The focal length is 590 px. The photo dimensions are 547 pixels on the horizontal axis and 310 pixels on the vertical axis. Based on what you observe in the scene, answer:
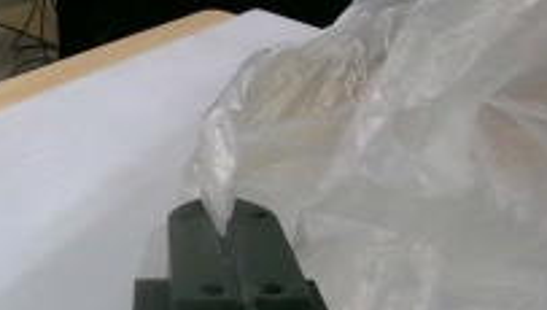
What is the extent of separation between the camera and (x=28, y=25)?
7.027 feet

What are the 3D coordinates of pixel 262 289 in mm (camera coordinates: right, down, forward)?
(-2, 19, 82)

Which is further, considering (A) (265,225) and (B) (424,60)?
(B) (424,60)

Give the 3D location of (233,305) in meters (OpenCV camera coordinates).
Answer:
(-0.006, 0.021, 0.079)

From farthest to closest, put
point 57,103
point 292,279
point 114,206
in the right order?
1. point 57,103
2. point 114,206
3. point 292,279

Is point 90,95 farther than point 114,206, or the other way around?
point 90,95

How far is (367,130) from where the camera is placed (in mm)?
137

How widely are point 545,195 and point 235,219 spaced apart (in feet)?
0.224

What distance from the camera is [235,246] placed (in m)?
0.094

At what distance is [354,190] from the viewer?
0.135 metres

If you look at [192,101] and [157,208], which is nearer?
[157,208]

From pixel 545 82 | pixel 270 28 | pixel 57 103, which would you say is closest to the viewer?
pixel 545 82

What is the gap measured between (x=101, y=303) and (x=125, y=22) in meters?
1.369

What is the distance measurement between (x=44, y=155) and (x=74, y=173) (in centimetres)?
3.0

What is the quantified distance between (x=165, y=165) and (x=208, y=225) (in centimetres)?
30.9

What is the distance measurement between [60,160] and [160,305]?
325mm

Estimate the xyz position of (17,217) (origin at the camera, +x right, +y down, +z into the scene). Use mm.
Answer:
(-153, 36, 328)

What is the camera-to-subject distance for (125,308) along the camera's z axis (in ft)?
0.945

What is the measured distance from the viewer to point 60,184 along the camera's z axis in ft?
1.186

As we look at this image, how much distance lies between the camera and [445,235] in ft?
0.451

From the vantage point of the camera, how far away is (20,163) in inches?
14.64

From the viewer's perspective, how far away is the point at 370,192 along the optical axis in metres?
0.136

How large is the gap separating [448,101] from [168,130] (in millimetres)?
331
